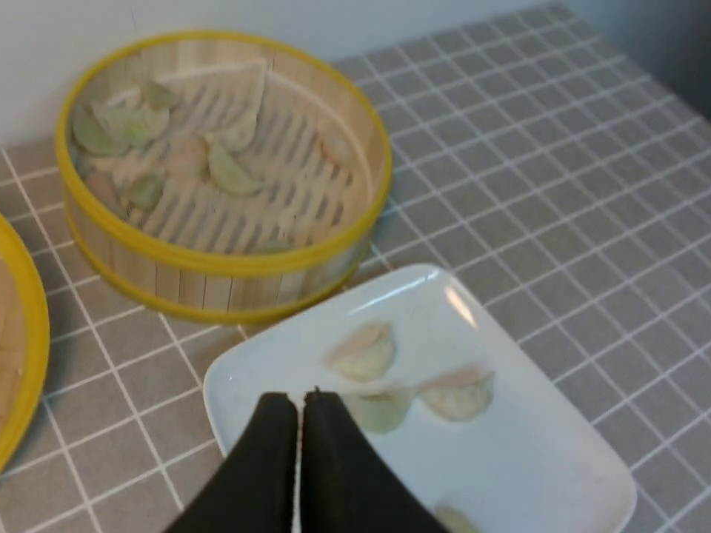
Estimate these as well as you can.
Toward which side of the frame must the basket at 178,252 be moved to get to the plate at 520,467? Say left or right. Answer: right
The plate at 520,467 stays where it is. Does the basket at 178,252 need to move up or down in the image to get there? Answer: down
Is the basket at 178,252 too big across to fit between gripper fingers set to 0.3 m? Return a boolean. Answer: False
